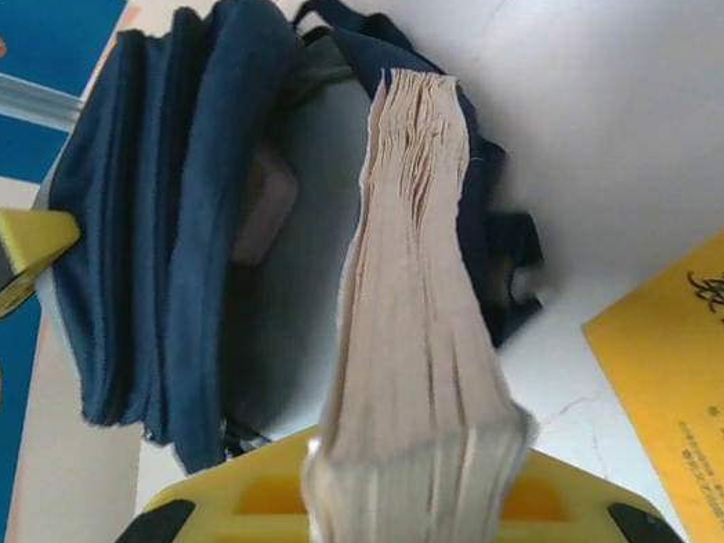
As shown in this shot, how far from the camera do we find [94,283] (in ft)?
0.912

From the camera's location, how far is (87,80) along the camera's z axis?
2.645 ft

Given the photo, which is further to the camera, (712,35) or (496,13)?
(496,13)

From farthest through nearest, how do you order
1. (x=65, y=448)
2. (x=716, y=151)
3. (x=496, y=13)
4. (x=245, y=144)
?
(x=65, y=448) > (x=496, y=13) > (x=245, y=144) > (x=716, y=151)

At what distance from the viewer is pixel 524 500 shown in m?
0.072

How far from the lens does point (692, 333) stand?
0.654ft

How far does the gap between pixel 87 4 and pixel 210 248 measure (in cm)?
58.9

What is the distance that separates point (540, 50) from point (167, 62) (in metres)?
0.199

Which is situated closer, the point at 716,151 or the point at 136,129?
the point at 716,151

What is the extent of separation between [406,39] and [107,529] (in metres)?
0.733

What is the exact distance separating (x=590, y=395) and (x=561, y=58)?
176mm

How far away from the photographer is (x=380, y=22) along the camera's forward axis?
1.328ft

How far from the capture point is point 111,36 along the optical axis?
2.359 ft

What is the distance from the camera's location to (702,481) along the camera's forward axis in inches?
7.42

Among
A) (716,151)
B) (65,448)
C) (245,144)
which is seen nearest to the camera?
(716,151)

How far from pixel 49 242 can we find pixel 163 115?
8.8 cm

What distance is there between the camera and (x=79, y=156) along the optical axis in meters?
0.292

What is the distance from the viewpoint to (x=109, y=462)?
2.549ft

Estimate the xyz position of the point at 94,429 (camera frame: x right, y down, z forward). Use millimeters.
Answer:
(-369, 217, 777)

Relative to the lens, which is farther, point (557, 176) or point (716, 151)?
point (557, 176)

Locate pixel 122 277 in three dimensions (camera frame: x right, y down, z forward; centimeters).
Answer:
(-12.1, 0.3, 28.1)

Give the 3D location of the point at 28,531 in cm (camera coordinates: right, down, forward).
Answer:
(-41.3, 32.2, 70.6)

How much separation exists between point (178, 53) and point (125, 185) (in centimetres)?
7.1
